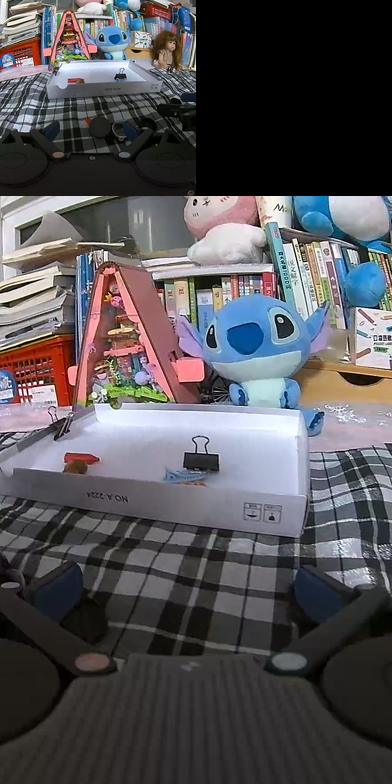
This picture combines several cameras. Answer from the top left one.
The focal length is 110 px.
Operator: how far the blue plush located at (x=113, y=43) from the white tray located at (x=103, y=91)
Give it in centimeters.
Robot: 26.5 centimeters
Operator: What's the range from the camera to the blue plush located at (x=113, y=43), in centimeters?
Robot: 41.4 centimeters
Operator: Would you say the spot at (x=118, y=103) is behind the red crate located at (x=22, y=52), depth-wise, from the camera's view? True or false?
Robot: false
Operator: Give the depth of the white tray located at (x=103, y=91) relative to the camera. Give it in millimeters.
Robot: 251 millimeters
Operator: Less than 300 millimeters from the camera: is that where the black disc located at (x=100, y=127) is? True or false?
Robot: true
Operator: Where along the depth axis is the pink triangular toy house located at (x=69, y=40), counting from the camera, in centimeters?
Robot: 39.1 centimeters
